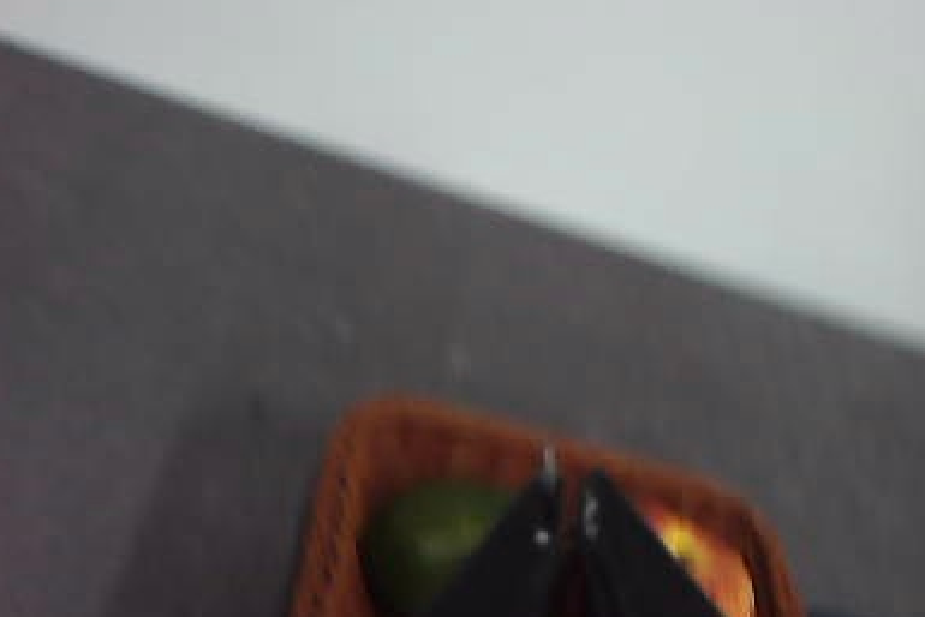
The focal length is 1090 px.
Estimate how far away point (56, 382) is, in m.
0.487
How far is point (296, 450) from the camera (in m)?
0.513
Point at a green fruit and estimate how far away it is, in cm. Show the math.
Position in the image: (416, 541)
Edges: (373, 594), (468, 480)
Apparent size = √((468 − 373)² + (594 − 480)²) = 148 px
Real size ≈ 5.9 cm
Distance = focal length × real size ÷ apparent size = 1090 × 5.9 ÷ 148 = 43.5 cm
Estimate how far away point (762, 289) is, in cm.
86.0
